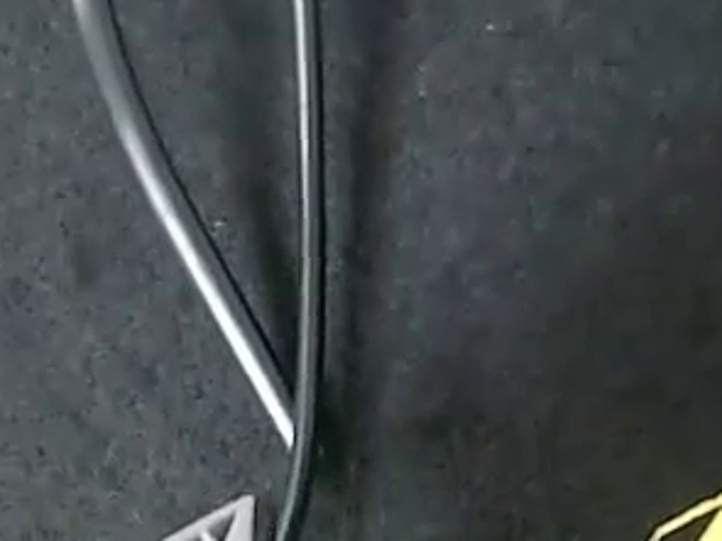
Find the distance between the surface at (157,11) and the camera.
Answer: 6.5 in
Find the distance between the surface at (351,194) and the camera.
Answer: 5.9 in
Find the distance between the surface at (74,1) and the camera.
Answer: 6.6 in
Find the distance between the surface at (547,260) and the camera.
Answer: 5.5 in
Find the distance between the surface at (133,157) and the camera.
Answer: 6.3 in
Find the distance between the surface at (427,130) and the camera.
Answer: 5.8 in
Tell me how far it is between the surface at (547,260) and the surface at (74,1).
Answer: 3.2 in
